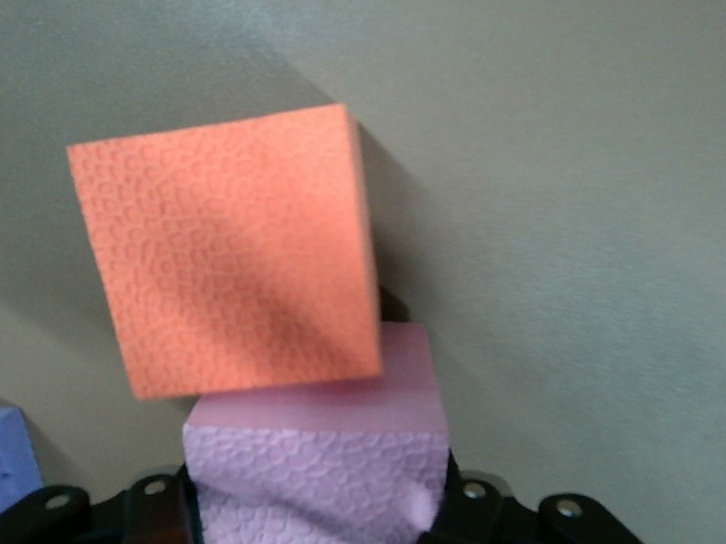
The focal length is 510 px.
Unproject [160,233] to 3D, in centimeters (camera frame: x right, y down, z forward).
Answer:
(-4.3, -0.8, 10.6)

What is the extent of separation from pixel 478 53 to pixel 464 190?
0.137ft

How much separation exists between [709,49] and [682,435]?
0.433 ft

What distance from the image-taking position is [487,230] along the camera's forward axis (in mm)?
167

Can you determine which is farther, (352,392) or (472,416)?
(472,416)

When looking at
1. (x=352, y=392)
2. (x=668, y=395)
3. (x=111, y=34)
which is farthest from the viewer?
(x=668, y=395)

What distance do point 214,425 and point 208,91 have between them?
10.4 cm

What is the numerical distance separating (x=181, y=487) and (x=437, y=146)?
0.394 ft

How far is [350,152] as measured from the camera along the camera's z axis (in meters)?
0.101

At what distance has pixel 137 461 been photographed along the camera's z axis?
19.7 centimetres

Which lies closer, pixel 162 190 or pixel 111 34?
pixel 162 190

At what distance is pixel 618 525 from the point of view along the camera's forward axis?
4.01 inches

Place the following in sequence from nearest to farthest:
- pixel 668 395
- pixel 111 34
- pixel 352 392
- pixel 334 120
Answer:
pixel 334 120 → pixel 352 392 → pixel 111 34 → pixel 668 395

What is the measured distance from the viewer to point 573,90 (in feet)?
0.507

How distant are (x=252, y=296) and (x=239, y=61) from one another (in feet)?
0.285

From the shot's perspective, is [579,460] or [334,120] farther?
[579,460]

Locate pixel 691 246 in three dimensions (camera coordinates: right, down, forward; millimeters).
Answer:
(109, -9, 166)

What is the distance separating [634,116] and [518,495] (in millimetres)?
142

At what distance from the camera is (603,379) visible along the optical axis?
0.589 ft

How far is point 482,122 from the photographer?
158mm

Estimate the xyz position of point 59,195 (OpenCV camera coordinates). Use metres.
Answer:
(-0.104, -0.026, 0.170)

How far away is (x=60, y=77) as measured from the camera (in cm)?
16.0

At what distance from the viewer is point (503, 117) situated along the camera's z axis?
157mm
